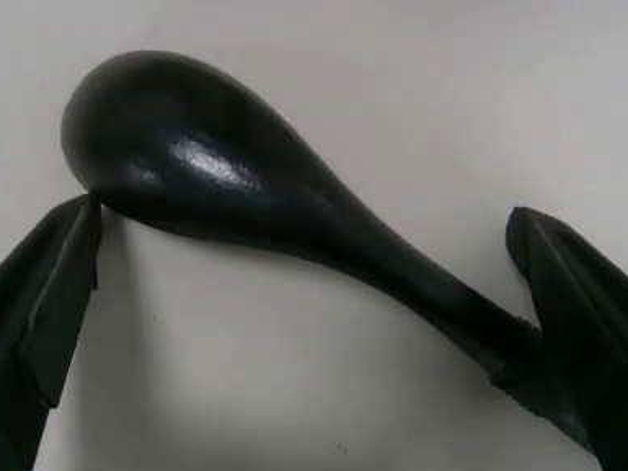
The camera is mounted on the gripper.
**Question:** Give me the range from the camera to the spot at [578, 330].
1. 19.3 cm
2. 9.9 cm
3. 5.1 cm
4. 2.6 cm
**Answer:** 2

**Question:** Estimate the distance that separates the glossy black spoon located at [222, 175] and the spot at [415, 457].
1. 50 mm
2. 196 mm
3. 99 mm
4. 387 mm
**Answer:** 3

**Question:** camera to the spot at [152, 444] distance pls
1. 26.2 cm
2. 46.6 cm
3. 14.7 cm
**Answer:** 3

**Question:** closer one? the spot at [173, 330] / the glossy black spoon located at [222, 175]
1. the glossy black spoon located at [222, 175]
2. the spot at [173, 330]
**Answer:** 1

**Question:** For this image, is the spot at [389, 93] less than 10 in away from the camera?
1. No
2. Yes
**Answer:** 2

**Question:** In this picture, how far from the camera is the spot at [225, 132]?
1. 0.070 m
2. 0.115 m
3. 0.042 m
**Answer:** 2

